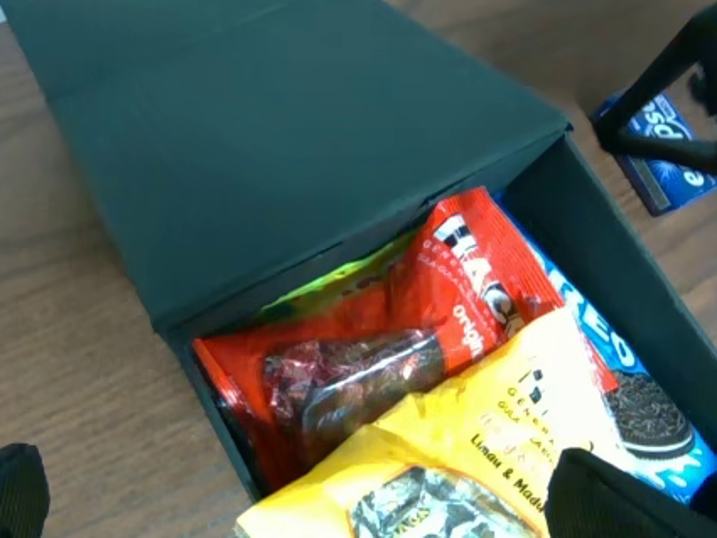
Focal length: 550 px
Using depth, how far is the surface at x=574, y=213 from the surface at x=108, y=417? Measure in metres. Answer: ~0.247 m
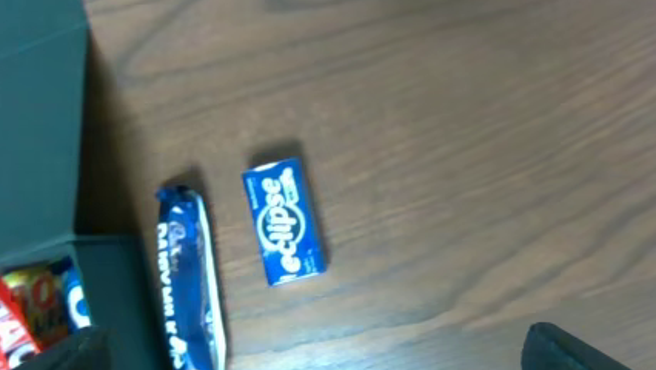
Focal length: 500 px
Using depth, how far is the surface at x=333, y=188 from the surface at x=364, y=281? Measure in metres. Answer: ~0.066 m
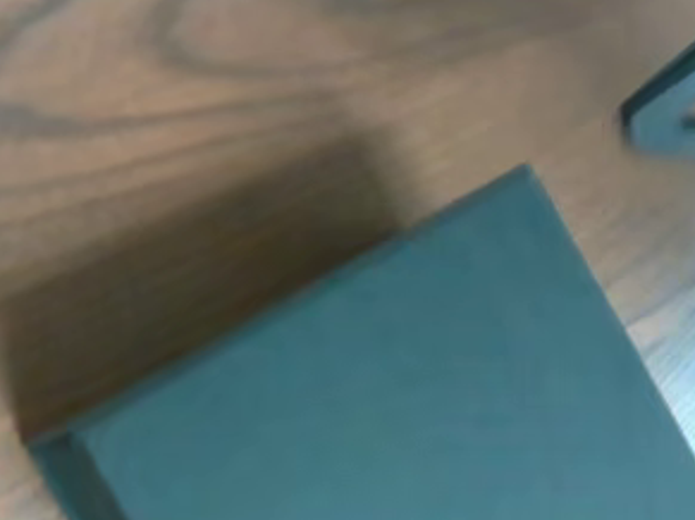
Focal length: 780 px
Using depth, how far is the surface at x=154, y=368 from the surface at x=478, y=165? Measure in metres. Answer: ~0.210 m
